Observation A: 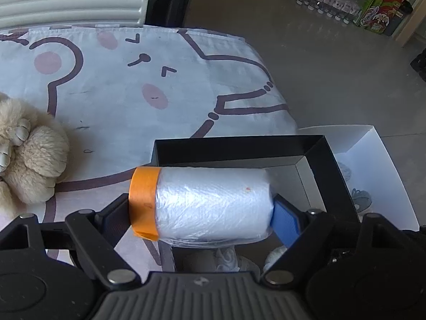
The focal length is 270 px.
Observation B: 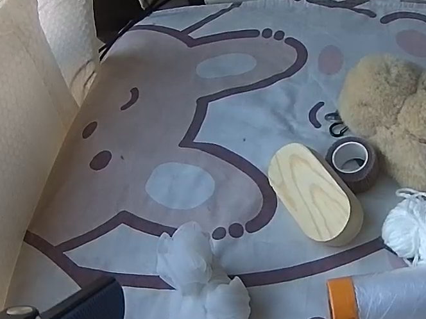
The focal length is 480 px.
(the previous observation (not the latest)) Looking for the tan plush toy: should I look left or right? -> left
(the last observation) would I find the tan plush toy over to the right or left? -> right
